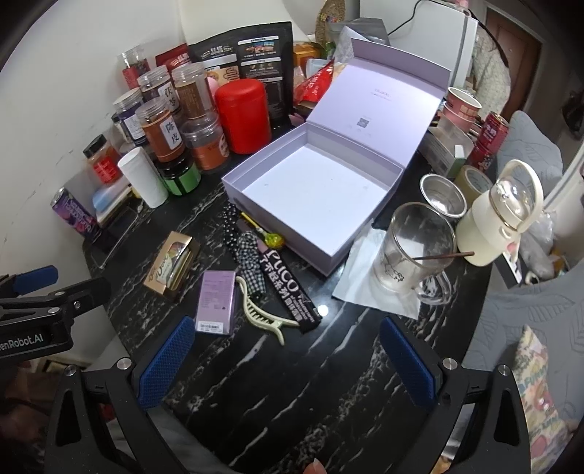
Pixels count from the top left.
[request] In a per-half count of items, which half's total, right or left, does the gold Dove chocolate box at column 172, row 268 add to?
[reply] Left.
[request] Which way should the gripper drift, left or right, to bump into the metal cup?
[reply] Right.
